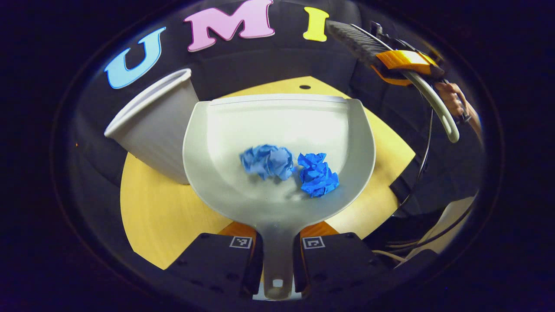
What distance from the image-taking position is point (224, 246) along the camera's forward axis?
0.063m

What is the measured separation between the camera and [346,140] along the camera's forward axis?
157 millimetres

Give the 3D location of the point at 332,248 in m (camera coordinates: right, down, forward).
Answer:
(0.033, 0.061, 0.059)

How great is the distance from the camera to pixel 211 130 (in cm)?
16.2

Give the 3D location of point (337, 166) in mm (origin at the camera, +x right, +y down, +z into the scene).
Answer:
(72, 13, 151)

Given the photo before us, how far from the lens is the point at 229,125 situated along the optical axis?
0.163 meters

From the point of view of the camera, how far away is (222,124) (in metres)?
0.163

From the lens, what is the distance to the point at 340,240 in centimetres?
6.6

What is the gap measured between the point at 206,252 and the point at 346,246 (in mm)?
83

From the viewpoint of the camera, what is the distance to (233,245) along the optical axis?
0.065 m

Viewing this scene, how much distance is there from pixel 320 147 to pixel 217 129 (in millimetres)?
132

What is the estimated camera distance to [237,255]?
0.055 meters
